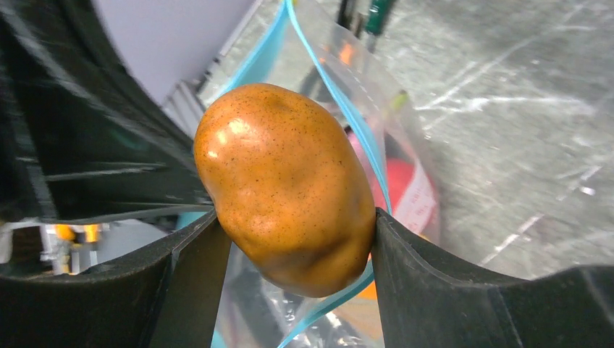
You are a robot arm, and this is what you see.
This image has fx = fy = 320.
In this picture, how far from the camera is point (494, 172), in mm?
299mm or so.
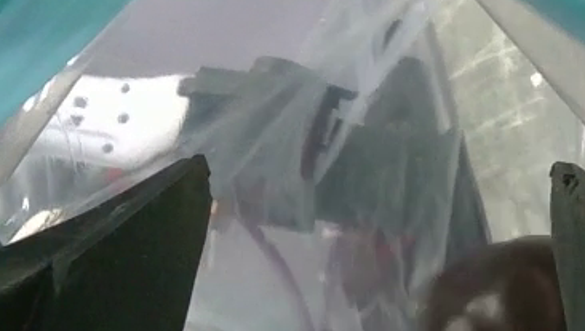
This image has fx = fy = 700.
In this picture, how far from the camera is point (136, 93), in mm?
400mm or so.
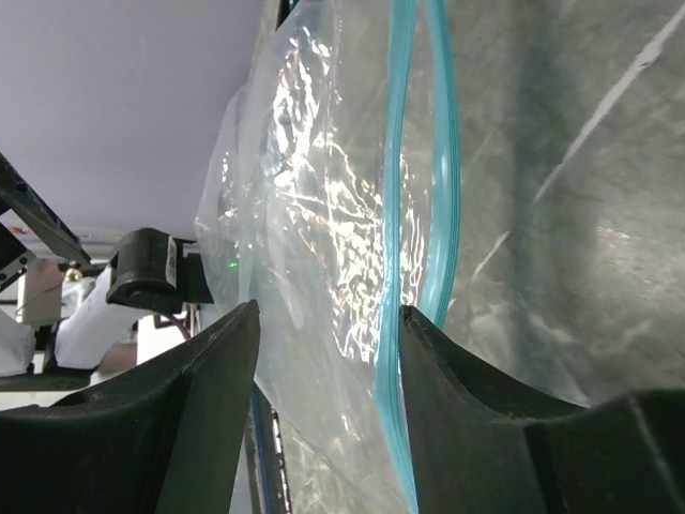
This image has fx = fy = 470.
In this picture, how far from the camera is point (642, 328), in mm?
119mm or so.
